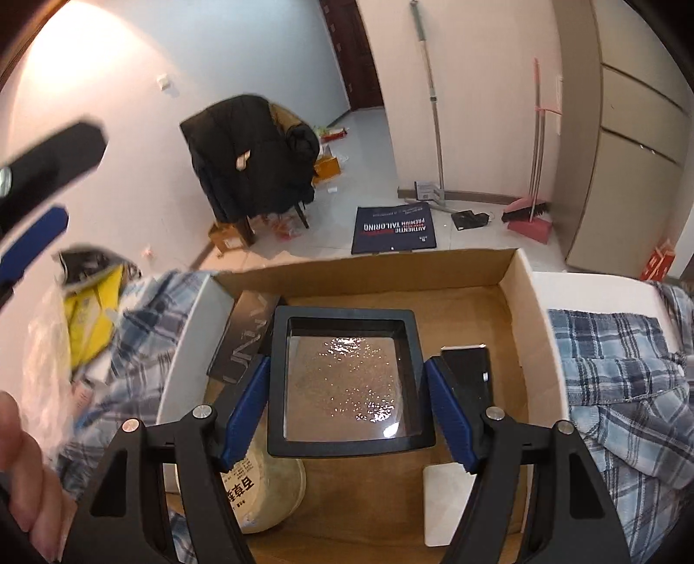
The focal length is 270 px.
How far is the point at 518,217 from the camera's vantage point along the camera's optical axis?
1.11m

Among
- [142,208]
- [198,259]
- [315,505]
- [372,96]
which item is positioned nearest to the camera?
[315,505]

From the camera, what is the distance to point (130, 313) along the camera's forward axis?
9.18 inches

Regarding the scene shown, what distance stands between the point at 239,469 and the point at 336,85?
13.632ft

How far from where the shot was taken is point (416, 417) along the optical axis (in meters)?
0.10

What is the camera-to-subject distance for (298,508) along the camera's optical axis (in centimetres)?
11.9

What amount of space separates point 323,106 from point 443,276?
3530 millimetres

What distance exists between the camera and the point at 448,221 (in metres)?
1.33

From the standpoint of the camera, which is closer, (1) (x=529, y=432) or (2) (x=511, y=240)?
(1) (x=529, y=432)

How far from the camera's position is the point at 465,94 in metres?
0.92

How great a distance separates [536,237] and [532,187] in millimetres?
262

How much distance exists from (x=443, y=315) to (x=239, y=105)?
4.114 feet

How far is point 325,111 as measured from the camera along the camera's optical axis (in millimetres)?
2883

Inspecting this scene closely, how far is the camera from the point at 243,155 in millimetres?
1061

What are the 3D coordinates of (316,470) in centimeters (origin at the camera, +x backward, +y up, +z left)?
(-13.4, -11.0, 1.8)

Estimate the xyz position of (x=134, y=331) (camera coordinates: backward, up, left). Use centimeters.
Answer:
(-23.2, -4.8, 24.3)

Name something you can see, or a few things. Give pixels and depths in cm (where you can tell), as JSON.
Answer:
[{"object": "open cardboard box", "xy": [518, 304], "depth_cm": 14.6}, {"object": "clear glittering window", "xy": [347, 378]}]

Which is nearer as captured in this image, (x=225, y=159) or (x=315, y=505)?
(x=315, y=505)
